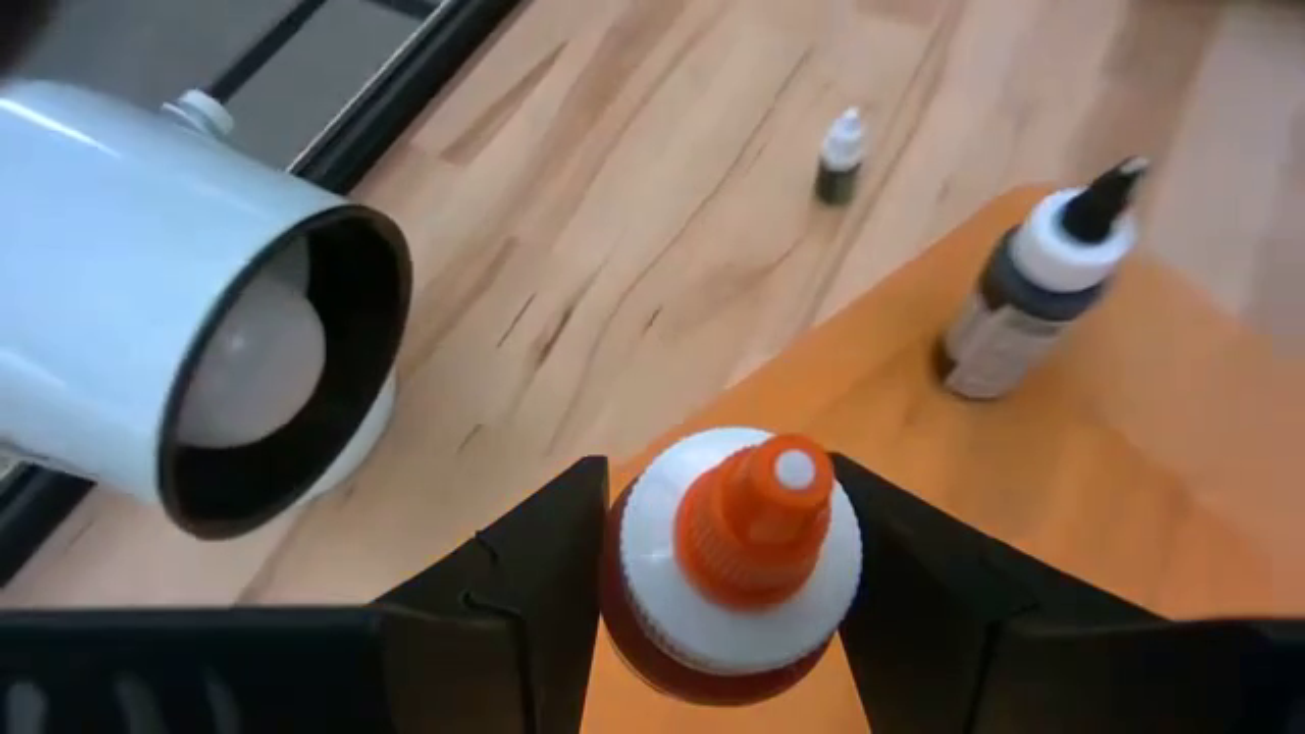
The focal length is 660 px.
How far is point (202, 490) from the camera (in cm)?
17.9
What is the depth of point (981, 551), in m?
0.070
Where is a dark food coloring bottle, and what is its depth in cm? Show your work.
Position in the image: (1057, 255)
Endpoints: (1004, 235), (1085, 309)
Span in pixels = √((1085 − 1004)² + (309 − 235)²) = 110 px
True span ≈ 3.3 cm
Depth = focal length × true span / span in pixels = 660 × 3.3 / 110 = 19.8 cm
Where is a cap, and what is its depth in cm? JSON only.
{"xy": [755, 508], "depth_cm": 6.7}
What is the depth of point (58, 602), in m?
0.271
